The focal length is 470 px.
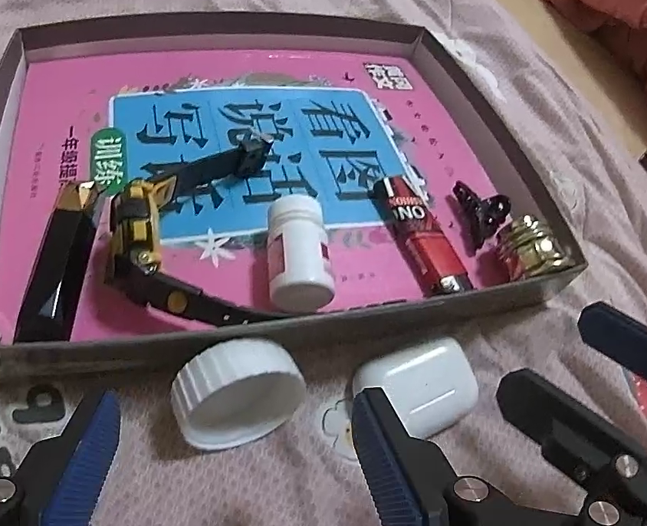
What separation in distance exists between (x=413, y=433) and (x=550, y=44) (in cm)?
56.8

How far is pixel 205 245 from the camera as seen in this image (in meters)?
0.213

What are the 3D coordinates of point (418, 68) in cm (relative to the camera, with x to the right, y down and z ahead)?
(8.0, -15.2, 35.0)

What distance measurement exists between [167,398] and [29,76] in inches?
8.92

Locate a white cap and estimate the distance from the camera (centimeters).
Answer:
(236, 392), 15.8 centimeters

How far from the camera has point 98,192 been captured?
0.634 ft

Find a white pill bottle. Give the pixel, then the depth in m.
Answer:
(300, 256), 0.191 m

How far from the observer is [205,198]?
0.747ft

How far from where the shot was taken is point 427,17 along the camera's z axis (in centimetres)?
43.8

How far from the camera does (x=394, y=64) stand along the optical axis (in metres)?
0.347

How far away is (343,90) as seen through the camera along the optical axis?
0.310m

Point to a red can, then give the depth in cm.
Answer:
[421,237], 23.7 cm

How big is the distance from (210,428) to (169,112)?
0.597 feet

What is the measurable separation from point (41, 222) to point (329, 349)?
14.9cm

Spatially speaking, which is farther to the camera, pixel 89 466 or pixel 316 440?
pixel 316 440

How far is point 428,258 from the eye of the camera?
23.1 cm

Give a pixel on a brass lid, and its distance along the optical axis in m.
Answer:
(534,244), 0.226 m

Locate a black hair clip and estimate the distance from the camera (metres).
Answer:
(477, 211), 0.255 metres

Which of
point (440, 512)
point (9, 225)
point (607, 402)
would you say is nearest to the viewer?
point (440, 512)

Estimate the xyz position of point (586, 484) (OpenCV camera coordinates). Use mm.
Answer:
(77, 60, 108)

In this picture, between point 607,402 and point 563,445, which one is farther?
point 607,402

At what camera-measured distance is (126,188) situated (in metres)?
0.170

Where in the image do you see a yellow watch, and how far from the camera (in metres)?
(138, 225), 0.161 metres
